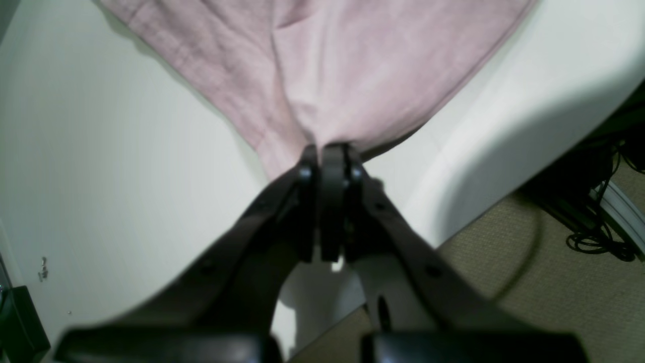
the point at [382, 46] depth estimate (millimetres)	152
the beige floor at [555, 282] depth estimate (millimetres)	730
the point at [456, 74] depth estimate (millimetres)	147
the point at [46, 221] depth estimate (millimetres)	292
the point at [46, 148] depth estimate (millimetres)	287
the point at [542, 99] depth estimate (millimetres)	138
